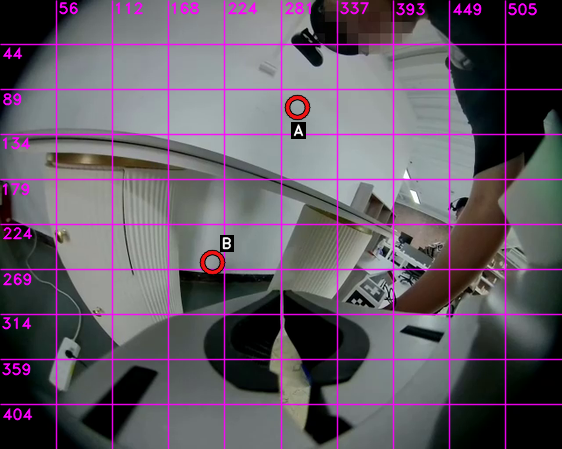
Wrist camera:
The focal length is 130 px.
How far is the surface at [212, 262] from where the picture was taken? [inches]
I'd say 31 inches.
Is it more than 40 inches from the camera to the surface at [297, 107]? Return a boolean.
false
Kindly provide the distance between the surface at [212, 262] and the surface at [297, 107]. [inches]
About 41 inches.
